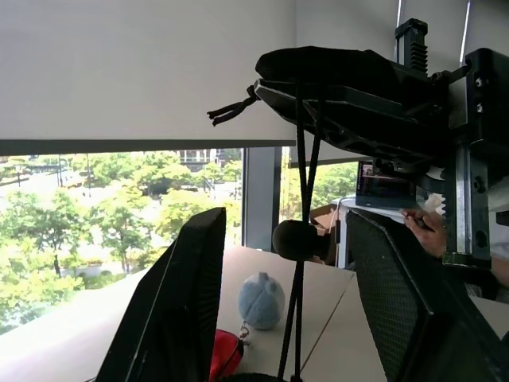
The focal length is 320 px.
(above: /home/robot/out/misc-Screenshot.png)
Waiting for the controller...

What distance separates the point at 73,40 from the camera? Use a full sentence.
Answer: Relative to the camera, the point at 73,40 sits at a depth of 43.9 centimeters.
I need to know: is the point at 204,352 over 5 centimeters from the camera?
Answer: yes
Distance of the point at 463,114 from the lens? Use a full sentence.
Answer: The range from the camera to the point at 463,114 is 12.7 centimeters.
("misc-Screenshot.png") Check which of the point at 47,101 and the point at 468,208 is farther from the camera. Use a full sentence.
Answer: Of the pair the point at 47,101 and the point at 468,208, the one farther out is the point at 47,101.
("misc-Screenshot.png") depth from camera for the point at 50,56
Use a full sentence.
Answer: From where the picture was taken, the point at 50,56 is about 41.7 centimeters away.
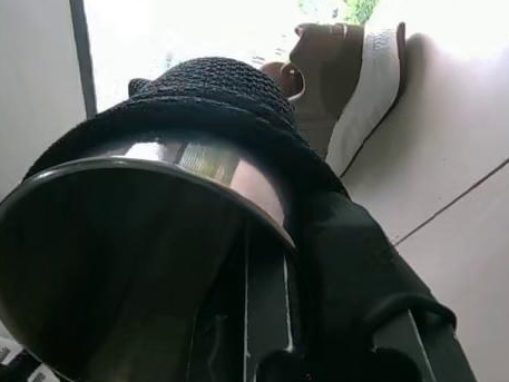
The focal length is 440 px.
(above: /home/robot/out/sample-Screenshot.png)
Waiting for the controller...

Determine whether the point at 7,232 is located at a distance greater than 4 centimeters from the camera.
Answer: yes
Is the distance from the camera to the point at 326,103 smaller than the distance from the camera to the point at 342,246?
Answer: no
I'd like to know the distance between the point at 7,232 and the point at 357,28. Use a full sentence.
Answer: The distance from the point at 7,232 to the point at 357,28 is 38.6 centimeters.
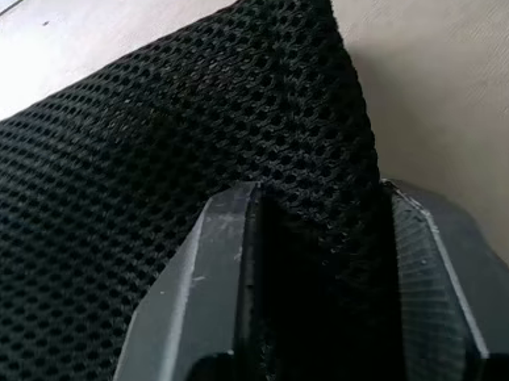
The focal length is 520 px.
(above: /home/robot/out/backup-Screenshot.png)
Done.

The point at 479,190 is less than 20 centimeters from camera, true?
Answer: yes
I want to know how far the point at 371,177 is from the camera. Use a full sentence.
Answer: From the lens, the point at 371,177 is about 8.6 centimeters away.
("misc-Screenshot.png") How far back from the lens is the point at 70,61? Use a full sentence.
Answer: The point at 70,61 has a depth from the camera of 43.8 centimeters.
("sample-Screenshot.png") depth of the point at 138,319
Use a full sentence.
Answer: The photo places the point at 138,319 at a depth of 10.7 centimeters.
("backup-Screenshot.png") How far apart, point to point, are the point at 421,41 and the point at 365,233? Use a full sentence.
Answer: Measured in 3D, the distance from the point at 421,41 to the point at 365,233 is 5.8 centimeters.
